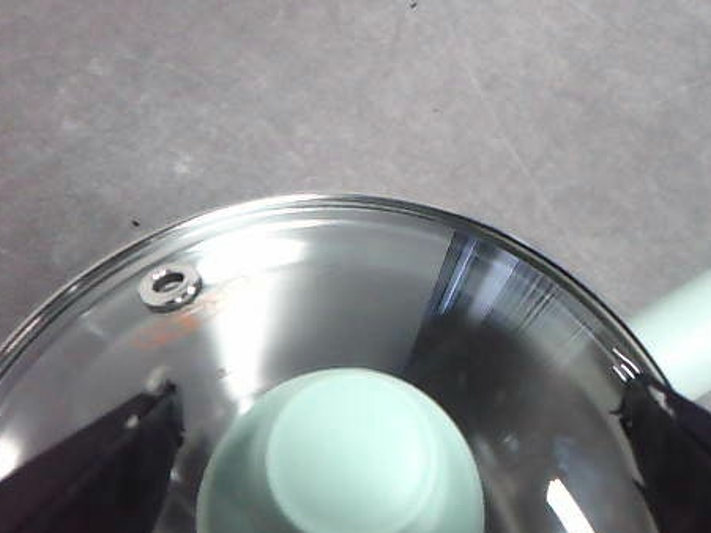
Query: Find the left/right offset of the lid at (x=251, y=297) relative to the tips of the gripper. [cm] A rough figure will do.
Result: 4 cm left
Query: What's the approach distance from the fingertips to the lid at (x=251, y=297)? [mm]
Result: 42 mm
